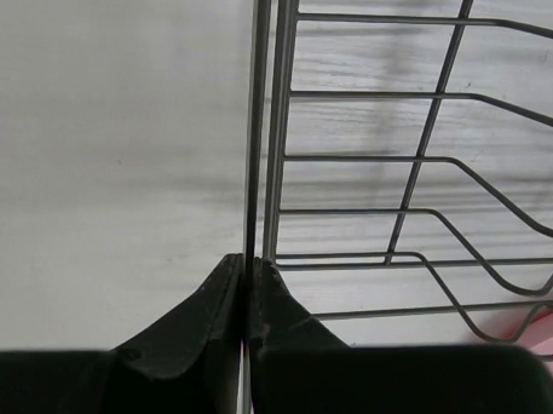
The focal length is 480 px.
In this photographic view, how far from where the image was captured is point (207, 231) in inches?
10.14

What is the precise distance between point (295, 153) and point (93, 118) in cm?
9.3

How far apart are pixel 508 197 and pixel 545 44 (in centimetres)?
9.1

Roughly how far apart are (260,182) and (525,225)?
0.17 meters

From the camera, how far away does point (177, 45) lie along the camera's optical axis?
0.19m

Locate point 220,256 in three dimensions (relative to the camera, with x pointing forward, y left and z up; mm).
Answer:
(271, 32, -28)

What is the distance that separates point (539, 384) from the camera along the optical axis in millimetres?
33

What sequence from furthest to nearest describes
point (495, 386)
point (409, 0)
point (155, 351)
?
point (409, 0) → point (155, 351) → point (495, 386)

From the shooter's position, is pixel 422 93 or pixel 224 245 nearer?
pixel 422 93

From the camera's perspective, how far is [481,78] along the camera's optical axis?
21.6 cm

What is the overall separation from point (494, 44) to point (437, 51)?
0.03 m

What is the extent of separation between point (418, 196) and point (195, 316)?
191mm

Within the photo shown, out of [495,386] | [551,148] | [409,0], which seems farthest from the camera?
[551,148]

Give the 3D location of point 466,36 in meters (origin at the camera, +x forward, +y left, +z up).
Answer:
(0.202, -0.080, 0.072)

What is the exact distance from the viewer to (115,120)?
0.677 ft

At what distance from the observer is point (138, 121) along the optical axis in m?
0.21

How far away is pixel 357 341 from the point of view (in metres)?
0.34

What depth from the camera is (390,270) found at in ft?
0.98

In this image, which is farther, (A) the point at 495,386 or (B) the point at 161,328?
(B) the point at 161,328

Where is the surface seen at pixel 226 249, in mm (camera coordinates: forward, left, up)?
(269, 28, -24)

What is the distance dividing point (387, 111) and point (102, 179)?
13.9 cm

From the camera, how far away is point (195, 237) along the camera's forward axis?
260mm
